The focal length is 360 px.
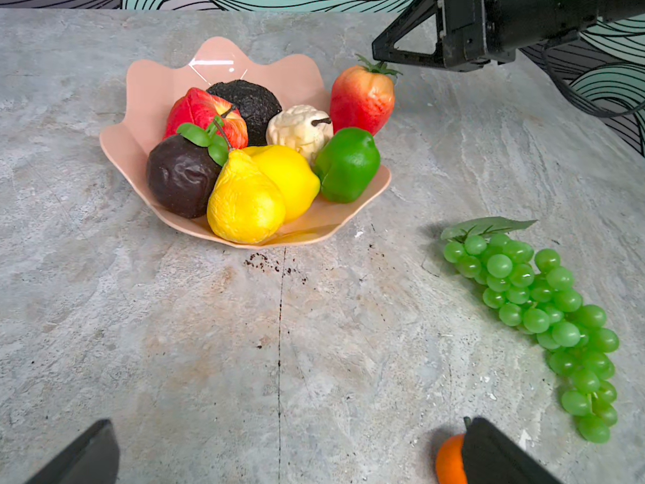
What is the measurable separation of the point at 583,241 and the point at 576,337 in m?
0.190

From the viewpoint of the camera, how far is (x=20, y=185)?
0.293 m

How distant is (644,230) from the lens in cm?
49.9

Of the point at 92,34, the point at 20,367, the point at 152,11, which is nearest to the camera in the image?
the point at 20,367

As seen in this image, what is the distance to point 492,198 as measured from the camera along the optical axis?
0.454 meters

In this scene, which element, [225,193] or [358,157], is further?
[358,157]

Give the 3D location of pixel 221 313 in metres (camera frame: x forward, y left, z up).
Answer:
(0.284, 0.083, -0.054)

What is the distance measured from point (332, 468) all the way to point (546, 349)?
0.747ft

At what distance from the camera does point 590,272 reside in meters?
0.428

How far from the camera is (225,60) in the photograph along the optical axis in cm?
37.3

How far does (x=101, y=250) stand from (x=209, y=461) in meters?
0.174

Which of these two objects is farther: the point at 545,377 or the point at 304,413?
the point at 545,377

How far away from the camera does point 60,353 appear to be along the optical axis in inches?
9.33

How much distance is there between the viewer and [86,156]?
12.86 inches

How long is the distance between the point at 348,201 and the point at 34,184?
0.918 ft

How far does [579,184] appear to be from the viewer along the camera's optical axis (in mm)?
519

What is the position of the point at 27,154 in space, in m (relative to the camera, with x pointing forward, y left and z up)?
(0.311, 0.279, 0.077)

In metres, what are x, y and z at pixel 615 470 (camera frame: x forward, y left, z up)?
(0.308, -0.225, -0.165)

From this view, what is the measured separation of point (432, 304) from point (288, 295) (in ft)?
0.445

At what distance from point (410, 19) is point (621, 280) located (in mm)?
359

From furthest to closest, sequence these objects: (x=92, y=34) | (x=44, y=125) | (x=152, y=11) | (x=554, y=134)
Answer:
(x=554, y=134) → (x=152, y=11) → (x=92, y=34) → (x=44, y=125)

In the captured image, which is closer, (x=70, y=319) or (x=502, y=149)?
(x=70, y=319)

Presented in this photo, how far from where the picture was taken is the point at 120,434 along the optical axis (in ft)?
0.735
